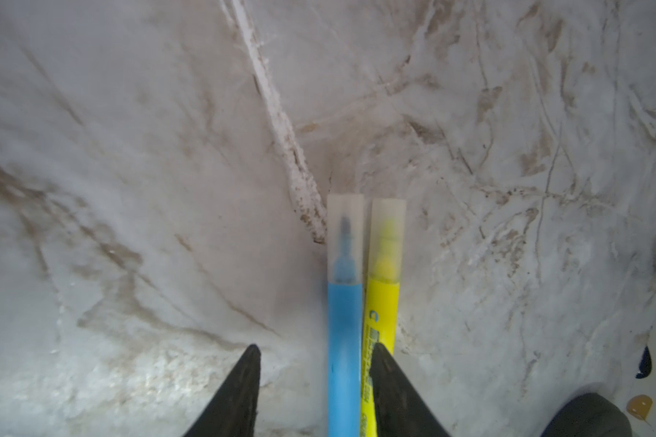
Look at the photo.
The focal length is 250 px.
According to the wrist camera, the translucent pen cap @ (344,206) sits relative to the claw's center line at 4 cm up.
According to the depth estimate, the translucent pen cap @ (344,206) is 11 cm from the camera.
